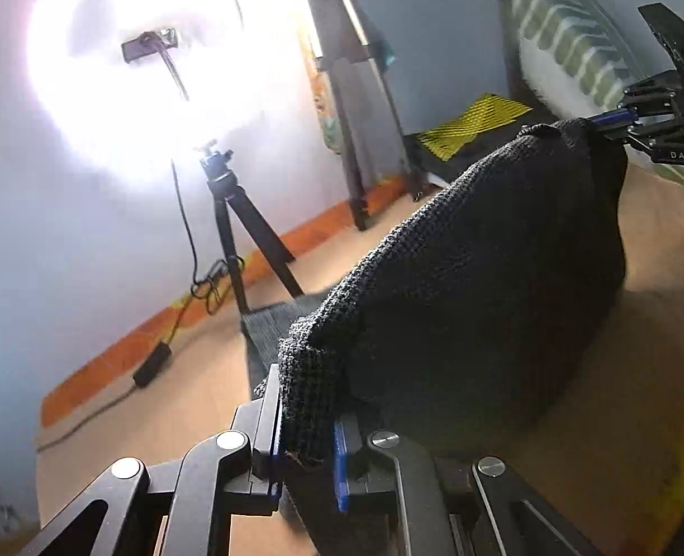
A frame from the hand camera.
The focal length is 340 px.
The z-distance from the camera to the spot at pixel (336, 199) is 50 cm.
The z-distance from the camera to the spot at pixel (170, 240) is 40 cm.
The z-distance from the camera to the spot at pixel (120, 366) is 41 cm.
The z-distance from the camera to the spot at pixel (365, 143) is 48 cm.
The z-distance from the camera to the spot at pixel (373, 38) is 31 cm.
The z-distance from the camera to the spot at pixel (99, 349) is 41 cm.
